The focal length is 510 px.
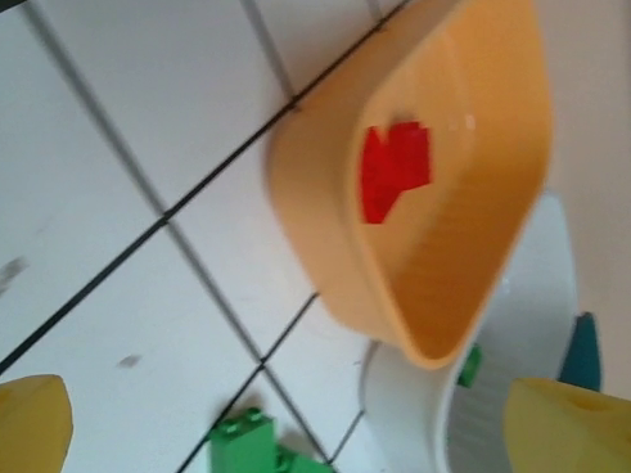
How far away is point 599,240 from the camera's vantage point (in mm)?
592

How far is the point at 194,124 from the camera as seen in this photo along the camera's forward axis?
22.6 cm

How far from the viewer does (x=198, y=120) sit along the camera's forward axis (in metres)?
0.227

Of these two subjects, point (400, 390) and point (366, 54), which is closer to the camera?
point (366, 54)

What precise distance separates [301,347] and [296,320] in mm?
17

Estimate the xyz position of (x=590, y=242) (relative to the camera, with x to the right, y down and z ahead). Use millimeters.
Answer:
(312, 6, 599)

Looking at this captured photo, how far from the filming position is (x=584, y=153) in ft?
1.741

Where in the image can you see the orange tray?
(437,162)

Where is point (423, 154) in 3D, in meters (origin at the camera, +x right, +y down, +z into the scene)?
(0.071, -0.055, 0.343)

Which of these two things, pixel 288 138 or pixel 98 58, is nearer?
pixel 98 58

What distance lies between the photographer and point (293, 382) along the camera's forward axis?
0.292 m

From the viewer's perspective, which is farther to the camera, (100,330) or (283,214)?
(283,214)

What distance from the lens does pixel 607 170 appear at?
53.0cm

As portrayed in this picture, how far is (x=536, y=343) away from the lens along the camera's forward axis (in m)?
0.470

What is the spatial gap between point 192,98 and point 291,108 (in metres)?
0.065

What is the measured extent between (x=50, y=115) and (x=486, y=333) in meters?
0.418

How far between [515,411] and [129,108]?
176 millimetres

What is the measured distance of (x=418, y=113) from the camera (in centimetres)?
36.4
